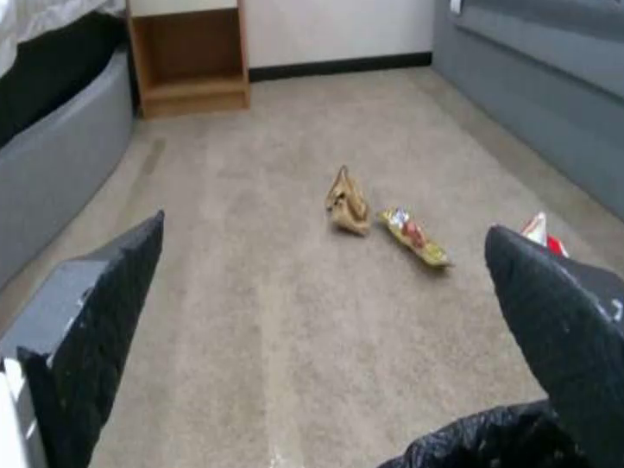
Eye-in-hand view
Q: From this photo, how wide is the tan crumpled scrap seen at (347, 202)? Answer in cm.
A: 7.6 centimeters.
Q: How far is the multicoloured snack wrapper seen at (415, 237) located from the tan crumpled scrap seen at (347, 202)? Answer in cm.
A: 16.1 centimeters.
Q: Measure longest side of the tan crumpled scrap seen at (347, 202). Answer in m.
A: 0.132 meters.
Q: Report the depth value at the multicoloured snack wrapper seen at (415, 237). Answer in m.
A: 0.862 meters.
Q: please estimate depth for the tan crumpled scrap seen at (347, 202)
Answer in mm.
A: 937 millimeters.
